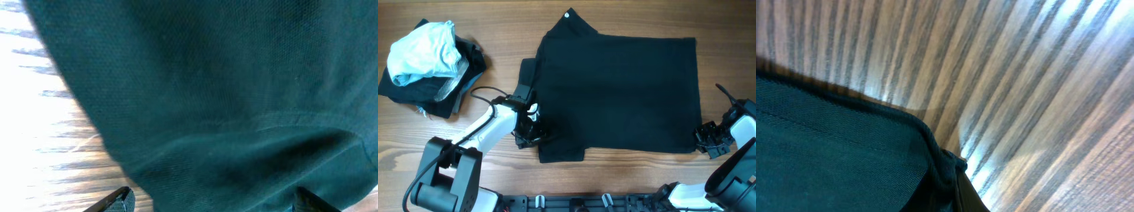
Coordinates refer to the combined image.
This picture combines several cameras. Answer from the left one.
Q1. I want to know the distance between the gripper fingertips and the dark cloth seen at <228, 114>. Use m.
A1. 0.038 m

